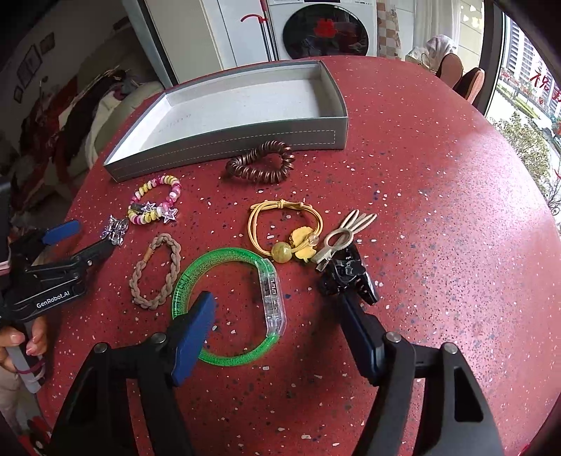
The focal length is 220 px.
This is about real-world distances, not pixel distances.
what is distance between point (332, 225) and point (129, 192) Around 0.235m.
How much distance separates the camera from point (256, 404)? Roughly 0.101m from the viewpoint.
how far is point (191, 250) from point (174, 333) in real life My estimate is 0.091m.
